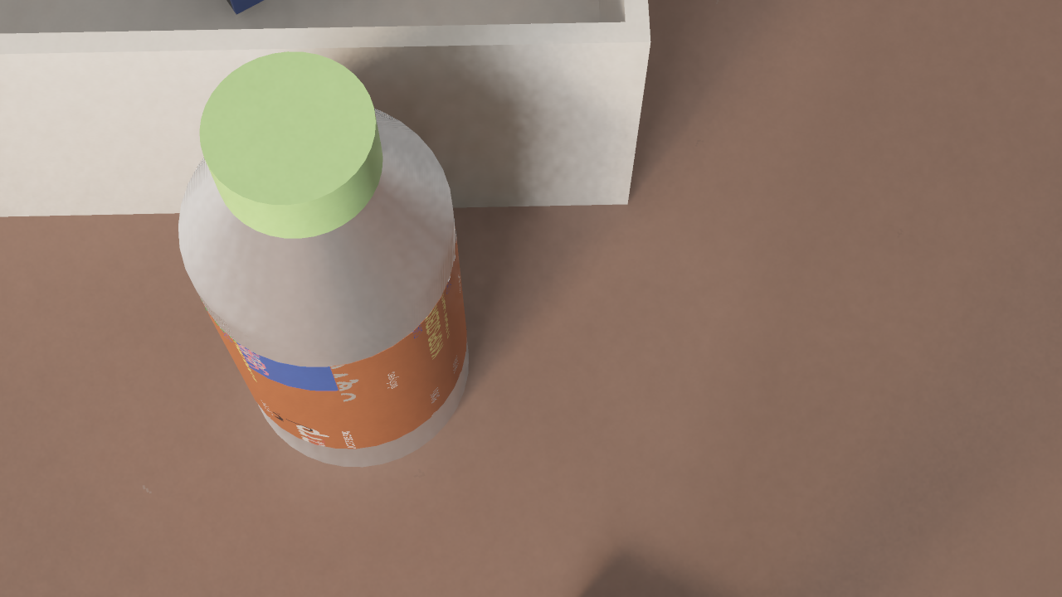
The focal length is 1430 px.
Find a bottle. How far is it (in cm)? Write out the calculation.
Position in the image: (327, 260)
Endpoints: (211, 318), (450, 195)
Size in the image = sqrt((450 - 211)^2 + (318 - 195)^2) = 269 px
True size ≈ 5.1 cm
Distance from the camera = focal length * true size / size in the image = 1430 * 5.1 / 269 = 27.1 cm
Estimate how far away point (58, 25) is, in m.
0.38
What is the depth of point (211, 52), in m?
0.30
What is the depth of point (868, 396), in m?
0.35
